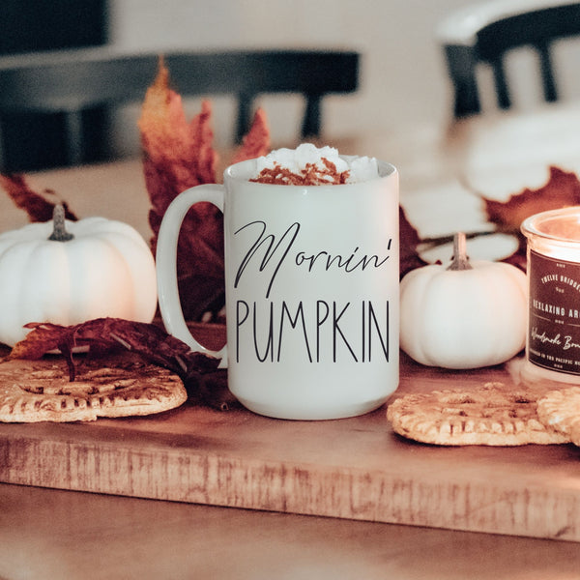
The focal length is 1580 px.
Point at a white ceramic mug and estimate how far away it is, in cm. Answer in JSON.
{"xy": [300, 291], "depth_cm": 75.2}
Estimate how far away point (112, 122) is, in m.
1.064
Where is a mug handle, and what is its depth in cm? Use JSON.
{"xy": [171, 265], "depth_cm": 81.4}
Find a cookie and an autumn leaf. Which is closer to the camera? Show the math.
Cookie: pixel (472, 418), depth ≈ 74.8 cm
Autumn leaf: pixel (185, 171), depth ≈ 91.6 cm
Comparison: 74.8 < 91.6
Answer: cookie
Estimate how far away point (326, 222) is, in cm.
74.4
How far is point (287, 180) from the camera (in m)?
0.757
